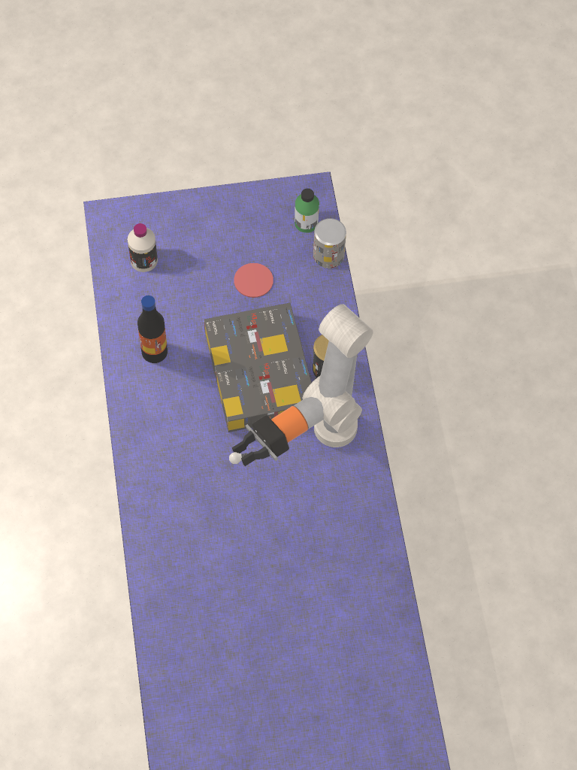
What's the as-the-crow-flies distance from the can seen at <329, 243> to the bottle seen at <306, 211>?
approximately 0.11 meters

Which is farther out, the surface at <386, 415> or the coaster seen at <253, 280>?
the surface at <386, 415>

Distance of the bottle seen at <306, 211> from the lens?
approximately 3.78 meters

Is distance camera to the box seen at <257, 363> smaller than 5 meters?
yes

